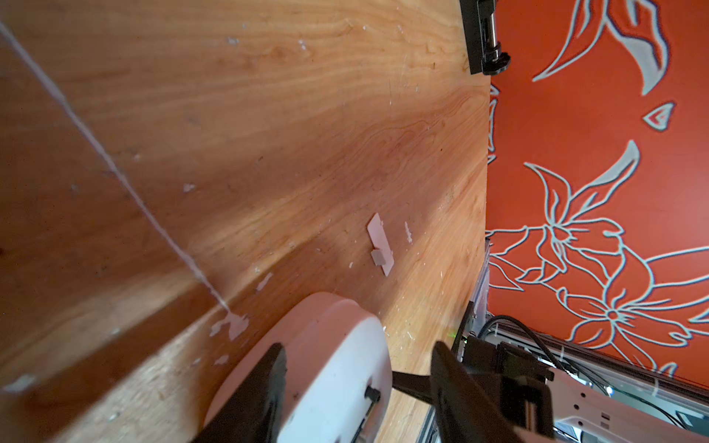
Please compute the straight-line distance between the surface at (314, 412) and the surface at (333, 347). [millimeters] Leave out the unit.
23
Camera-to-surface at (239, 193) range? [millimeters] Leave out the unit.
105
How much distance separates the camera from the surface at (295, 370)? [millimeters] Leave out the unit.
103
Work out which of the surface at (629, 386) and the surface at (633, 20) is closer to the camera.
surface at (633, 20)
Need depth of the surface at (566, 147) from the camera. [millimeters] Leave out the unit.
510
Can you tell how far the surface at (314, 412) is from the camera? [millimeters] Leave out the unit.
100
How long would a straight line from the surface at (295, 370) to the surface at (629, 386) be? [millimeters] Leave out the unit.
941
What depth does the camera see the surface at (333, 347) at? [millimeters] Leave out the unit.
112
